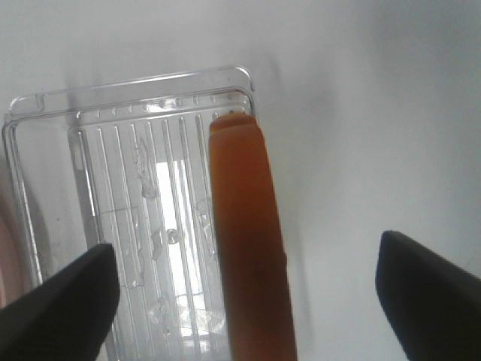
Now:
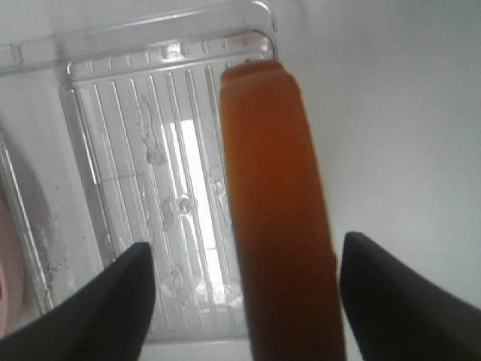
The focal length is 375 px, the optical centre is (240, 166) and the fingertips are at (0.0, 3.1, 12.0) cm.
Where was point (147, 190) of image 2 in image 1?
[140, 222]
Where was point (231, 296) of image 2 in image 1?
[212, 322]
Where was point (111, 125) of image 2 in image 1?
[112, 163]
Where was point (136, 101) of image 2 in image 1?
[135, 143]
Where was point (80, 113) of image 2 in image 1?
[84, 152]
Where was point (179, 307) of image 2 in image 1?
[164, 333]
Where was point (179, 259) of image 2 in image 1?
[166, 286]
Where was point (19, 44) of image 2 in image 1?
[42, 94]
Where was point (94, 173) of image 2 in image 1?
[93, 206]
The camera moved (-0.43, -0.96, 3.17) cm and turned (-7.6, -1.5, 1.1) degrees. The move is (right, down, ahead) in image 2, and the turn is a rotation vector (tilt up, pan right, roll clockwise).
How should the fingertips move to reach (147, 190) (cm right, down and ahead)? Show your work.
Match in image 1: (140, 222)
Lens distortion: small
With the camera's turn undone = (140, 222) rotated by (7.6, 1.5, -1.1) degrees = (152, 173)
Disparity in y = 173 - 190 = -17 px
Pixels from centre = 173 - 166 = 7 px
Depth = (focal length * move down - pixels from centre * move ahead) / disparity = (375 * (-0.96) - 7 * 3.17) / (-17) = (-360 - 22.19) / (-17) = -382.19 / (-17) = 22.5 cm
Right of the camera = (x - centre x) * depth / focal length = (147 - 240) * 22.5 / 375 = -5.6 cm
Down from the camera = (y - centre y) * depth / focal length = (190 - 166) * 22.5 / 375 = 1.4 cm
Offset = (right, down, depth) - fingertips = (-5.6, 1.4, 22.5) - (0.0, 3.1, 12.0) = (-5.6, -1.7, 10.5) cm
Would closing now pinch that exact spot? no
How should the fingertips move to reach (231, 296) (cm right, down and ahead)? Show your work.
Match in image 1: (212, 322)
Lens distortion: small
With the camera's turn undone = (212, 322) rotated by (7.6, 1.5, -1.1) degrees = (225, 267)
Disparity in y = 267 - 296 = -29 px
Pixels from centre = 267 - 166 = 101 px
Depth = (focal length * move down - pixels from centre * move ahead) / disparity = (375 * (-0.96) - 101 * 3.17) / (-29) = (-360 - 320.17) / (-29) = -680.17 / (-29) = 23.5 cm
Right of the camera = (x - centre x) * depth / focal length = (231 - 240) * 23.5 / 375 = -0.6 cm
Down from the camera = (y - centre y) * depth / focal length = (296 - 166) * 23.5 / 375 = 8.1 cm
Offset = (right, down, depth) - fingertips = (-0.6, 8.1, 23.5) - (0.0, 3.1, 12.0) = (-0.6, 5.0, 11.5) cm
Would closing now pinch that exact spot? no
